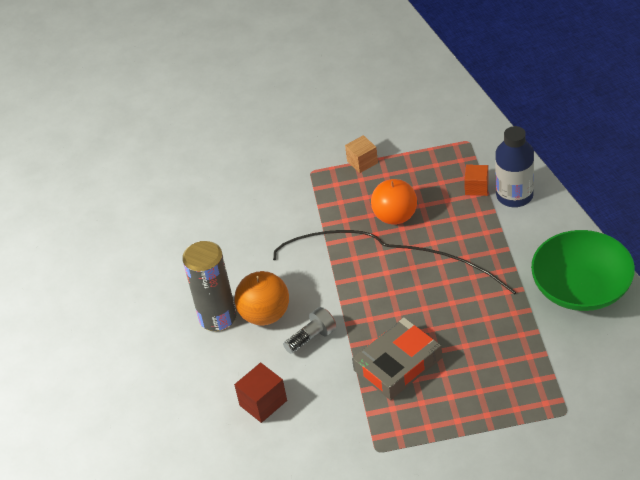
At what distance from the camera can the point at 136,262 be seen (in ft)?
6.44

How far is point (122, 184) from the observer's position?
2.08 metres

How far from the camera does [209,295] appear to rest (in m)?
1.80

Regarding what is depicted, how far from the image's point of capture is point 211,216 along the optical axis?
2010 millimetres

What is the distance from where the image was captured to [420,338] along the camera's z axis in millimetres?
1778

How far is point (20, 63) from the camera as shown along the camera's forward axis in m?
2.30

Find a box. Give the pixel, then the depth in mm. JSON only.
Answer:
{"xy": [397, 358], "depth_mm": 1759}

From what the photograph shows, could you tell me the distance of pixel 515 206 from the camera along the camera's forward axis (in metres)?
1.96

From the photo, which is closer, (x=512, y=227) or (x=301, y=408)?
(x=301, y=408)

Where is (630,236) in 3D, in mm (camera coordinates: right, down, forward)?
(663, -7, 2893)

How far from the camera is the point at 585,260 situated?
186.8 cm

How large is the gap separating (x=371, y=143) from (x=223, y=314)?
37.6cm

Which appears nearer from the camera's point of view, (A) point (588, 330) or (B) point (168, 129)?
(A) point (588, 330)

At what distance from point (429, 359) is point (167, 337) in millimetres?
366

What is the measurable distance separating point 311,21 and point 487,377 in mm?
804

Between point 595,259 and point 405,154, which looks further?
point 405,154

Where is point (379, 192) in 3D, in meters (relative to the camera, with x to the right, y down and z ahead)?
(0.085, -0.068, 1.928)

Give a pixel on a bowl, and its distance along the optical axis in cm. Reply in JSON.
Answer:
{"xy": [582, 270], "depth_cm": 186.0}

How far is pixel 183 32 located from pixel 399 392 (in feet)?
2.80
